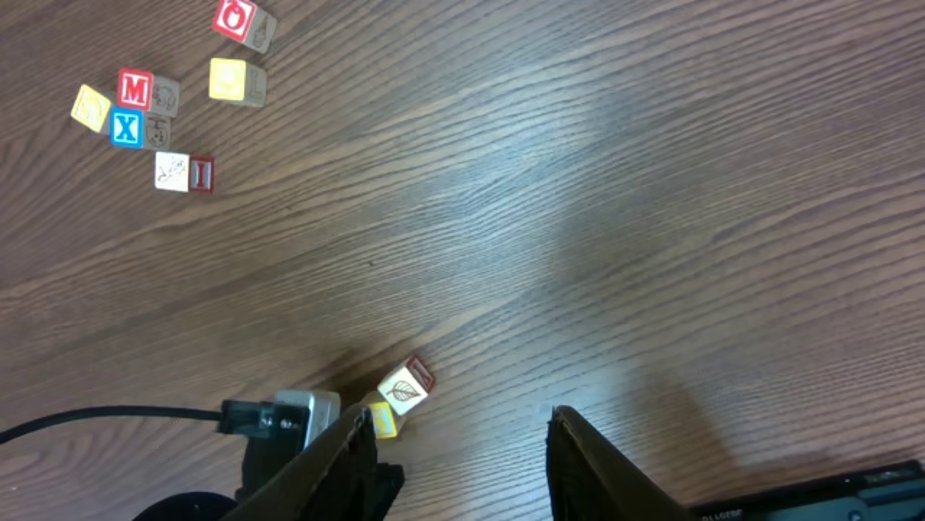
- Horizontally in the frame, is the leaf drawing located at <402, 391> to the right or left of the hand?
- left
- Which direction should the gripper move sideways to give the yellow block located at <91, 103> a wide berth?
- right
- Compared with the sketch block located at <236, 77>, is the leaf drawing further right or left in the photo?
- right
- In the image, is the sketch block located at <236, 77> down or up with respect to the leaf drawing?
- up
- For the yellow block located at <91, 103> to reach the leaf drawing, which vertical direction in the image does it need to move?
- down
